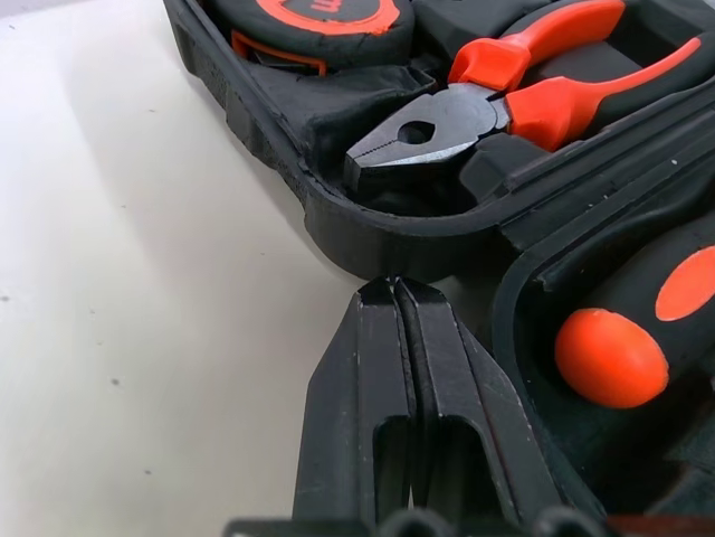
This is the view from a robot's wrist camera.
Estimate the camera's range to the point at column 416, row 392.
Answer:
62 millimeters
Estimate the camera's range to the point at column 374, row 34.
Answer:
125 millimeters
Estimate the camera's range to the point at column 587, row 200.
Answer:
95 millimeters
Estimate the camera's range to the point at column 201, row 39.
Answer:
116 millimeters
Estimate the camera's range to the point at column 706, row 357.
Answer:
92 millimeters
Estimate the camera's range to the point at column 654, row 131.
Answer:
107 millimeters
